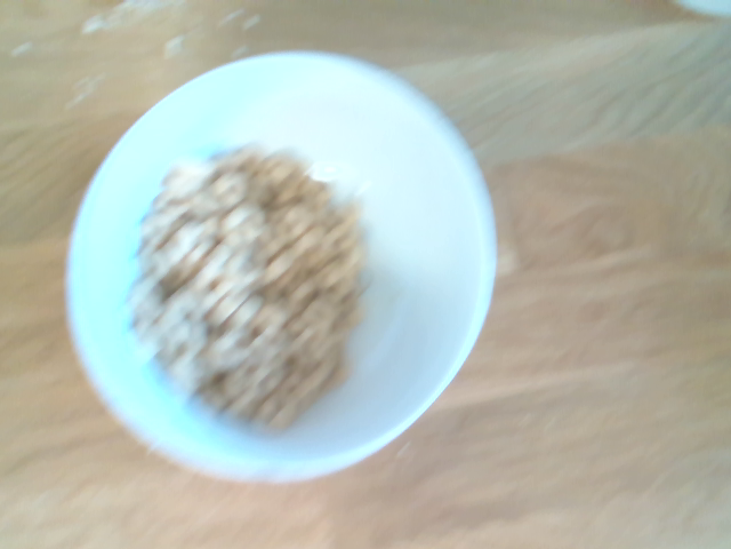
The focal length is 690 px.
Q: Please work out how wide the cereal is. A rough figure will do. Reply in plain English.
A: Looks like 9 centimeters.
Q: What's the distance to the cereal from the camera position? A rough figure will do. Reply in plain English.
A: It's 27 centimeters away.
